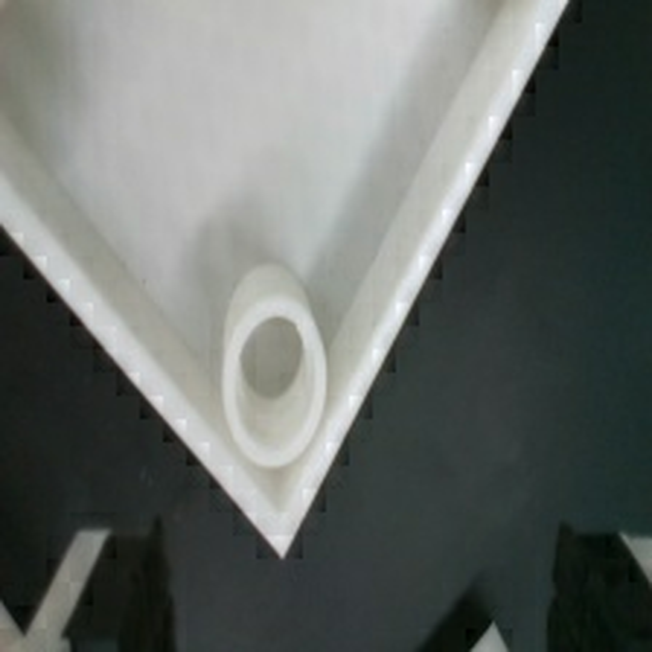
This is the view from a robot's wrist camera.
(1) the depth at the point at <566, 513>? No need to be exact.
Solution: ~22 centimeters
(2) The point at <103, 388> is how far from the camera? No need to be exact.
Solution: ~16 centimeters
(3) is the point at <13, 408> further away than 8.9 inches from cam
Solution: no
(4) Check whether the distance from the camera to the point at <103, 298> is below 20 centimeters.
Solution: yes
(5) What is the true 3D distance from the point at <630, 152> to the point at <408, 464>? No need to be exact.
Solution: ~12 centimeters
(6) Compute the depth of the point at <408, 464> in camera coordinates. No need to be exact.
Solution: ~20 centimeters
